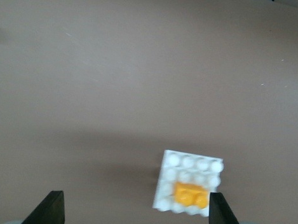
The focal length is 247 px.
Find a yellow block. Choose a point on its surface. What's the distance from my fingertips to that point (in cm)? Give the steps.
Where the fingertips would meet: pixel (137, 197), depth ≈ 16.4 cm
Yellow block: pixel (192, 194), depth ≈ 50.1 cm
Ahead = object depth − fingertip depth = 50.1 − 16.4 = 33.7 cm
Right of the fingertips ≈ 9.1 cm
Down from the fingertips ≈ 12.1 cm
Total distance = √(ahead² + right² + down²) = √(33.7² + 9.1² + 12.1²) = 36.9 cm
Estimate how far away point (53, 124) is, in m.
0.487
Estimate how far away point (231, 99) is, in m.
0.543
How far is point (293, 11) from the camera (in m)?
0.553
